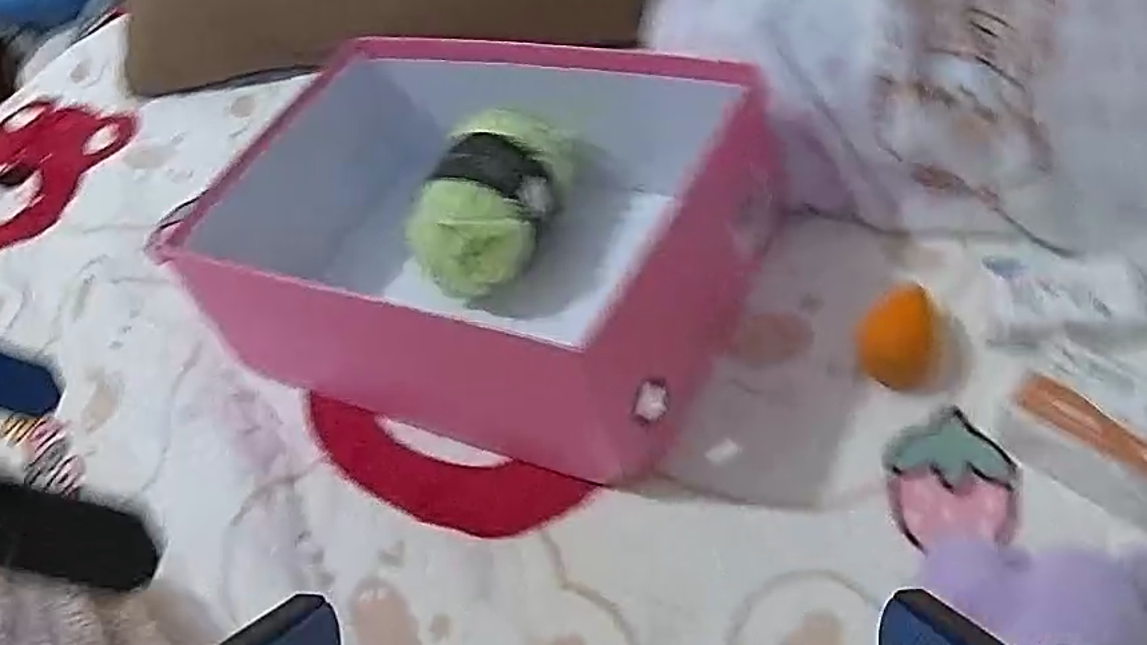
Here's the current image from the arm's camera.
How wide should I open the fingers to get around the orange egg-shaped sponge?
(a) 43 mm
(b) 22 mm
a
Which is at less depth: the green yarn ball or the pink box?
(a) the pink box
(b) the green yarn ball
a
